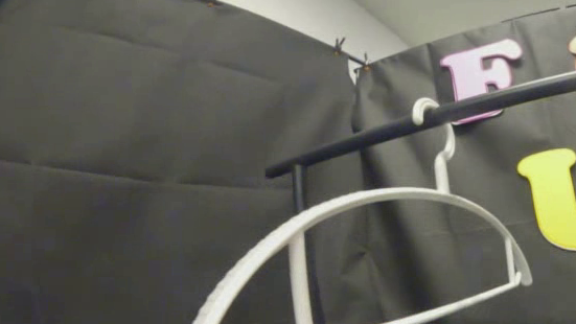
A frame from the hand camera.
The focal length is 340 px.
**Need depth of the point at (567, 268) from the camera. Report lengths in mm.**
That's 514 millimeters.

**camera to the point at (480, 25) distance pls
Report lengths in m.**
About 2.189 meters.

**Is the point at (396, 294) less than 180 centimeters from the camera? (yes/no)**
Yes

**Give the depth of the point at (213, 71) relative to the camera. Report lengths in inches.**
Maybe 37.3 inches.

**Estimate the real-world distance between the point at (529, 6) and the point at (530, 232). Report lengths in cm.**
They're about 230.2 centimeters apart.

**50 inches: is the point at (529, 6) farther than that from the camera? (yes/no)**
Yes

